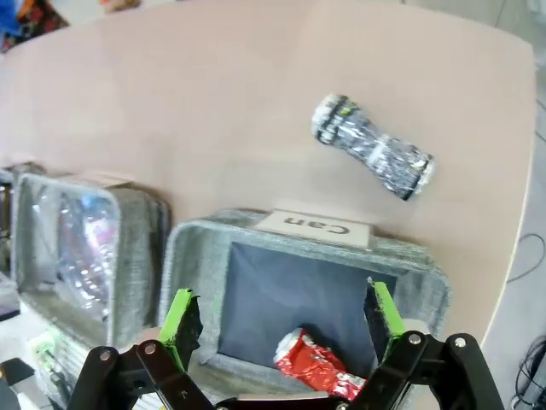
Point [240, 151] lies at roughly 0.379 m from the camera.
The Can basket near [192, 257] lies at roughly 0.357 m from the camera.
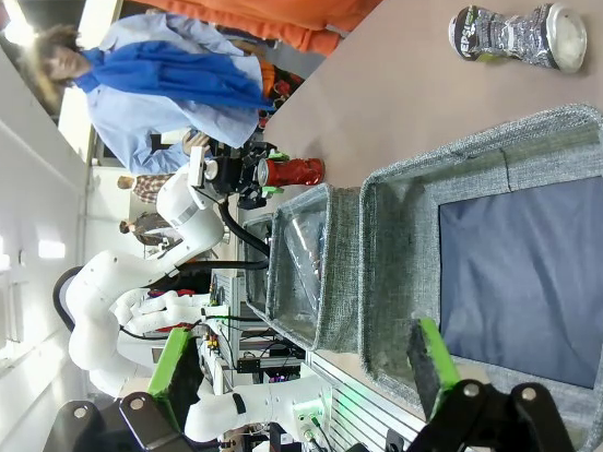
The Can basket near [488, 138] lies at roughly 0.257 m from the camera.
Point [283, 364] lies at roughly 2.365 m from the camera.
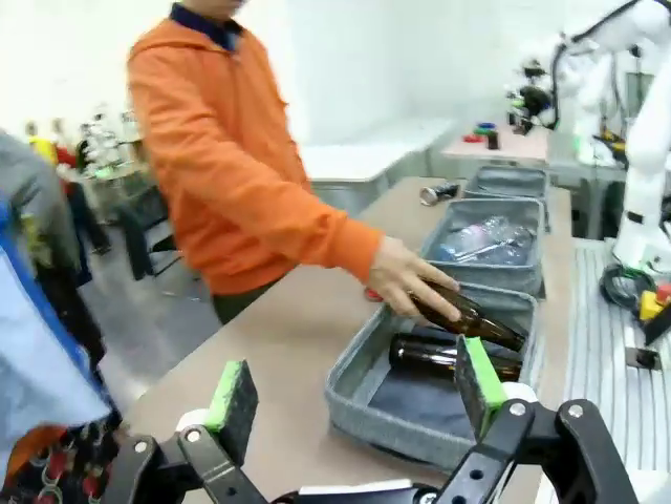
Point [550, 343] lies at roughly 0.527 m from the camera.
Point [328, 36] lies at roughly 2.339 m from the camera.
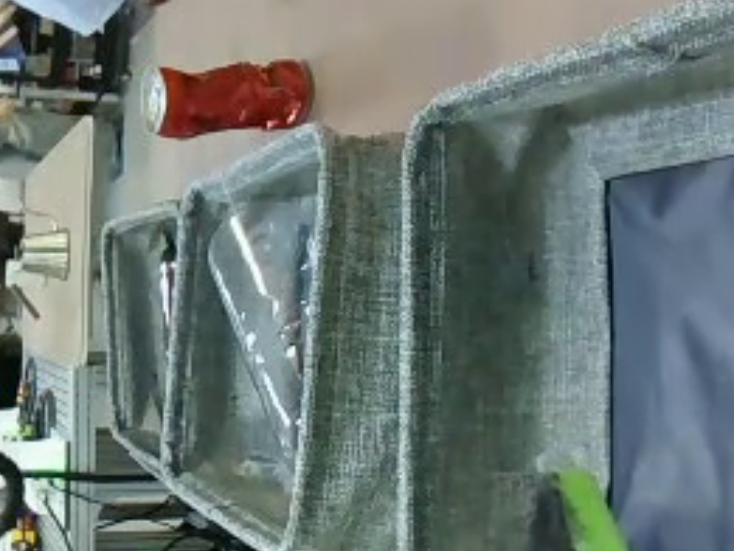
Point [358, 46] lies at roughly 0.685 m from the camera.
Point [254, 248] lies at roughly 0.733 m from the camera.
